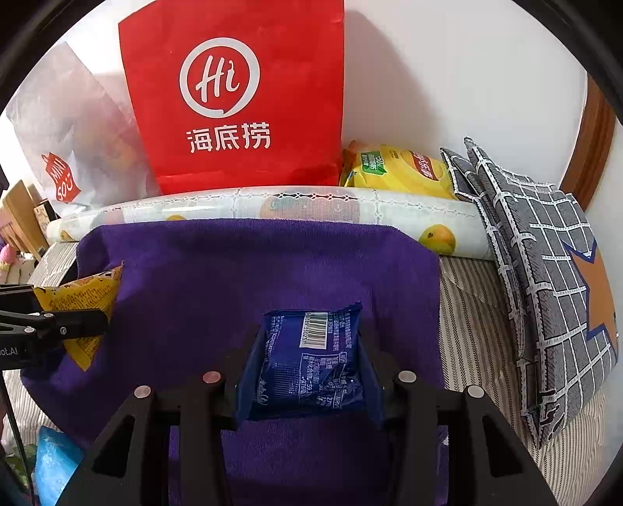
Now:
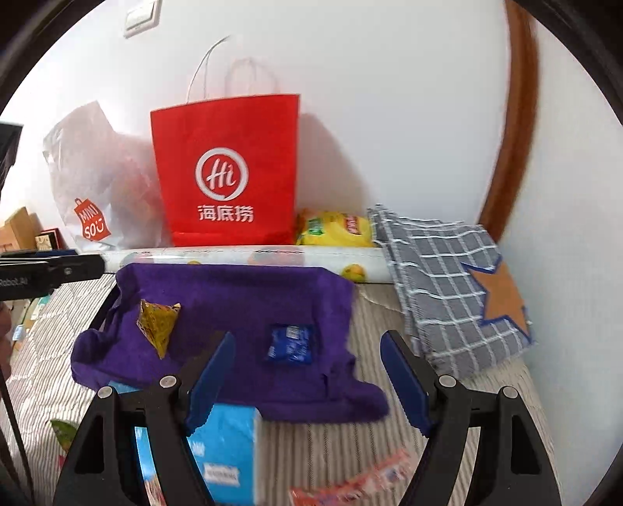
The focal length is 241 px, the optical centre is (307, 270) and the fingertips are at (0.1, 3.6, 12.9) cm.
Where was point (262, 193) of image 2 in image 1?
[284, 99]
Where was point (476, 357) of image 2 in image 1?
[583, 390]
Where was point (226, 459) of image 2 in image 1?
out of view
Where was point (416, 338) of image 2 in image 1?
[531, 365]
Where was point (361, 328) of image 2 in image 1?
[449, 335]
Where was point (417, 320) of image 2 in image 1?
[540, 336]
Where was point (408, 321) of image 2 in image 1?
[521, 334]
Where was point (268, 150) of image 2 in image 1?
[292, 28]
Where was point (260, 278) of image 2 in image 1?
[281, 242]
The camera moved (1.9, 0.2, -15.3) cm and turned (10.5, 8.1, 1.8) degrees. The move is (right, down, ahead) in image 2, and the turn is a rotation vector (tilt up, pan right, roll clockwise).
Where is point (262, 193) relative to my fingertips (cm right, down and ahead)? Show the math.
Same point in image 1: (284, 99)
Lens distortion: too large to triangulate
Depth ~ 34.0 cm
Right of the camera ~ -6.7 cm
Down from the camera ~ -11.4 cm
From the fingertips = (right, down, depth) - fingertips = (-6.7, -11.4, 34.0) - (0.1, 3.6, 12.9) = (-6.8, -15.0, 21.1) cm
If I closed now, would that point be between the fingertips? no
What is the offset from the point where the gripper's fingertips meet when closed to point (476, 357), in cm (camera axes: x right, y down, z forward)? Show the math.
Same point in image 1: (583, 390)
Lens distortion: too large to triangulate
Depth ~ 24.2 cm
Right of the camera ~ 22.2 cm
Down from the camera ~ 11.4 cm
From the fingertips = (right, down, depth) - fingertips = (22.2, 11.4, 24.2) - (0.1, 3.6, 12.9) = (22.1, 7.8, 11.3) cm
If I closed now, would that point be between the fingertips? no
